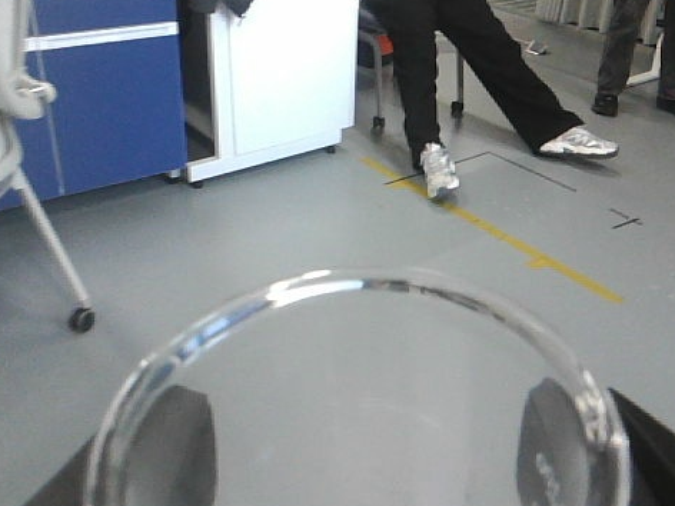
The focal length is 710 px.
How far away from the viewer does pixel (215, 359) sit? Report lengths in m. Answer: Around 0.114 m.
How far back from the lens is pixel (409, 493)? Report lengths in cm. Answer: Roughly 12.2 cm from the viewpoint.
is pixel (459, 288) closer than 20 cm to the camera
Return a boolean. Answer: true
